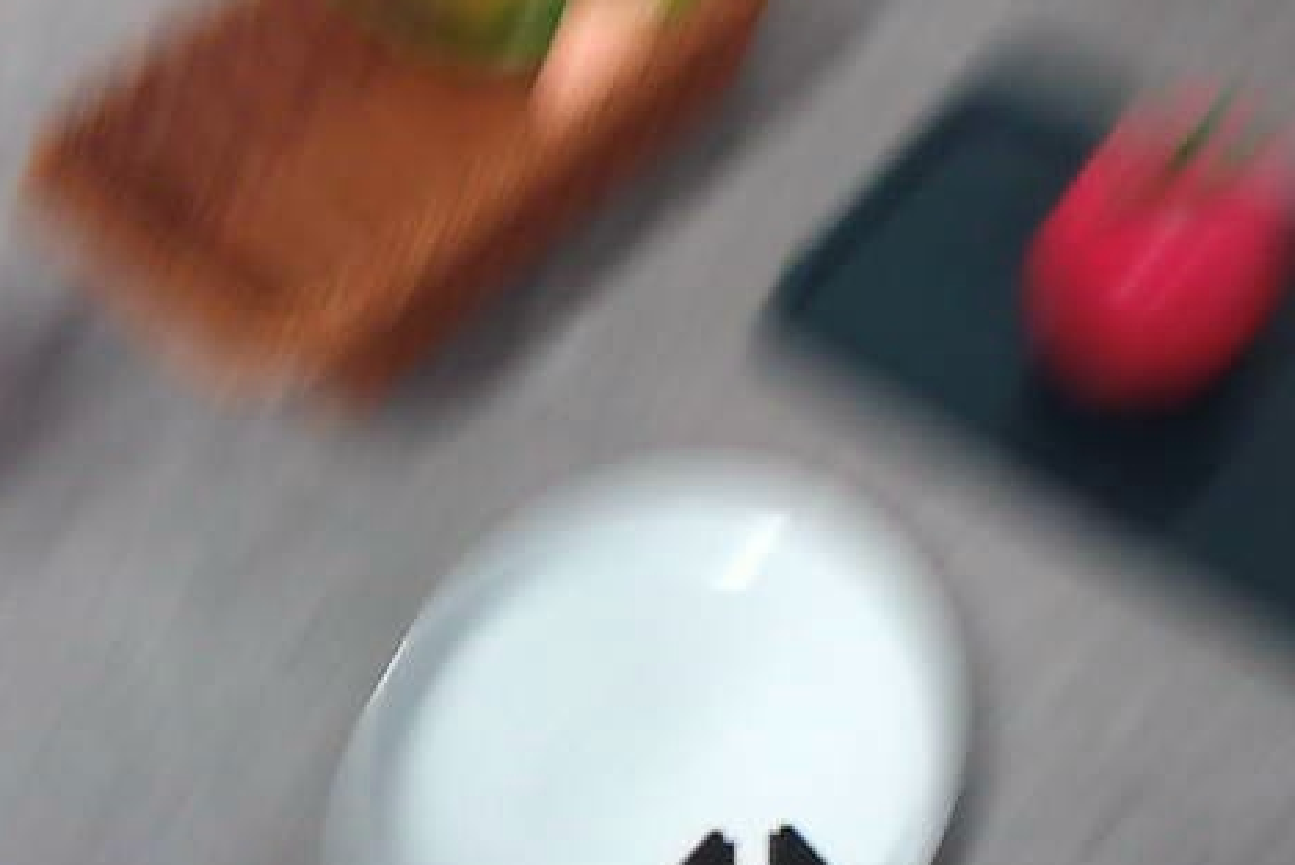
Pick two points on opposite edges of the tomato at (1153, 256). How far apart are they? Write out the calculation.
Physical span ≈ 7.6 cm
Opposite edges: (1064, 191), (1256, 331)
Span in pixels = √((1256 - 1064)² + (331 - 191)²) = 238 px
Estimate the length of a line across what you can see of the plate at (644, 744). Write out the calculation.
Physical span ≈ 19.4 cm
Opposite edges: (338, 779), (964, 749)
Span in pixels = √((964 - 338)² + (779 - 749)²) = 627 px
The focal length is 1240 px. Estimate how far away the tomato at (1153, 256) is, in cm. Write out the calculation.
Distance from the camera = focal length · physical span / span in pixels = 1240 · 7.6 / 238 = 39.6 cm
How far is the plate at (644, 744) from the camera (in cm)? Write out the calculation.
Distance from the camera = focal length · physical span / span in pixels = 1240 · 19.4 / 627 = 38.4 cm
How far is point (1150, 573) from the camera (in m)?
0.405
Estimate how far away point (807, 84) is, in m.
0.554
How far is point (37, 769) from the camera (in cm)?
42.9
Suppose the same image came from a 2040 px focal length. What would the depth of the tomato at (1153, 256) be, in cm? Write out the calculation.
Distance from the camera = focal length · physical span / span in pixels = 2040 · 7.6 / 238 = 65.1 cm
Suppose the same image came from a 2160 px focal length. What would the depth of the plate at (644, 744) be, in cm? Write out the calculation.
Distance from the camera = focal length · physical span / span in pixels = 2160 · 19.4 / 627 = 66.8 cm
